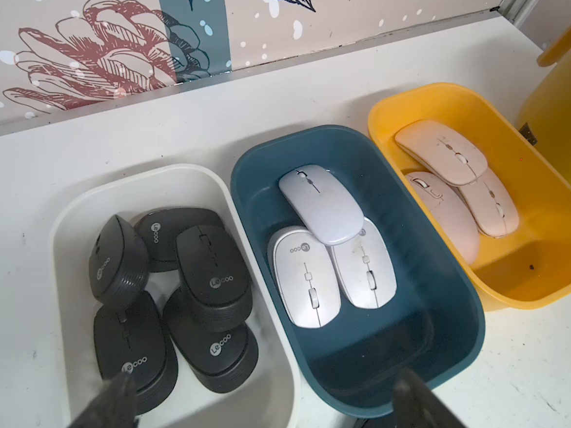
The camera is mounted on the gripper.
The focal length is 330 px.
which way does the white bin at <81, 238> need to move to get to the blue bin at <455, 319>? left or right?
Answer: right
Is the white bin at <81, 238> down or up from the blue bin at <455, 319>, going by the image?
Answer: up
Would the gripper's fingertips be short of the white bin at <81, 238> after a 10 centimeters push forward? Yes or no?
Answer: Yes
